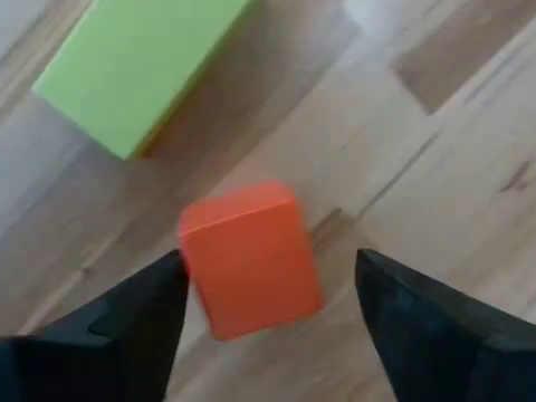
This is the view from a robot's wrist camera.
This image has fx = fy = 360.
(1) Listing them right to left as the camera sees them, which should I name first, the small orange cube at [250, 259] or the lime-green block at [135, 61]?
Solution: The small orange cube.
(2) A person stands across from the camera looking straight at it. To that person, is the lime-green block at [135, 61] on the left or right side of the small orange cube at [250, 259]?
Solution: Right.
